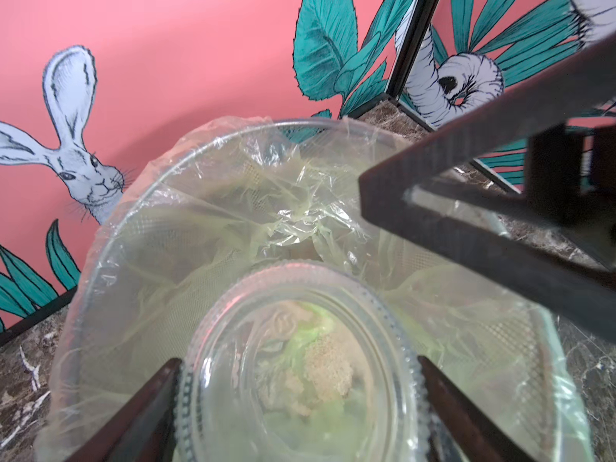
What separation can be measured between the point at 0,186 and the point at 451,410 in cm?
45.1

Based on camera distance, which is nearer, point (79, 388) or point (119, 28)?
point (79, 388)

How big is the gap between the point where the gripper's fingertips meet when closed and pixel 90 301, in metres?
0.135

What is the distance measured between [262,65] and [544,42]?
47.3 centimetres

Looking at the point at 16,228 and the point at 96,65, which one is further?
the point at 16,228

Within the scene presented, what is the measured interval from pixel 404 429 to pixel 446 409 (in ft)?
0.043

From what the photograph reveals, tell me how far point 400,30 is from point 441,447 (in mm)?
696

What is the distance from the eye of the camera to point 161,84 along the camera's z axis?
32.2cm

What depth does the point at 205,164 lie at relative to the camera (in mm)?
195

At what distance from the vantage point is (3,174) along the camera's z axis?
0.898 ft

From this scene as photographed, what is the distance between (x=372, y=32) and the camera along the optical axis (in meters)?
0.514

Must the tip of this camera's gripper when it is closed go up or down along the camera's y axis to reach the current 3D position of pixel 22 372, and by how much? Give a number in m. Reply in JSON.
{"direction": "down", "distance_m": 0.143}

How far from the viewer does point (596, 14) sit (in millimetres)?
386

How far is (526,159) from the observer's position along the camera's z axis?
82 mm

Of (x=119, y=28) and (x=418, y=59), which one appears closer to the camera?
(x=119, y=28)

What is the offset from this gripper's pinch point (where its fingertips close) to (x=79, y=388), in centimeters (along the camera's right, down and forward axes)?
(-11.6, 2.9, 3.6)

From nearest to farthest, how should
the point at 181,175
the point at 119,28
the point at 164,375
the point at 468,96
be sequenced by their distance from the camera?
the point at 164,375 → the point at 181,175 → the point at 119,28 → the point at 468,96

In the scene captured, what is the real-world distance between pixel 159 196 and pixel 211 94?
0.264 m

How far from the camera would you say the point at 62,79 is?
257 mm

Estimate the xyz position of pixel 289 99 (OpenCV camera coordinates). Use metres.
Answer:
(-0.036, -0.235, 0.485)

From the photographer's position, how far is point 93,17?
24.2cm

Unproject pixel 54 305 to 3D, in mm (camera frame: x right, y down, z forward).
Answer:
(-423, 116, 417)

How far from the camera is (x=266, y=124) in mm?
201

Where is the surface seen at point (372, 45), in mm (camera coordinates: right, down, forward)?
(135, -365, 541)

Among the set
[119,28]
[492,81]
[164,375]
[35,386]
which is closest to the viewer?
[164,375]

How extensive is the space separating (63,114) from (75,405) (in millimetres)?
297

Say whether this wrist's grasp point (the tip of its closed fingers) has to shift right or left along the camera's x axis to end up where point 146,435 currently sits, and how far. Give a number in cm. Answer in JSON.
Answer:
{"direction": "left", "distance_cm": 4.0}
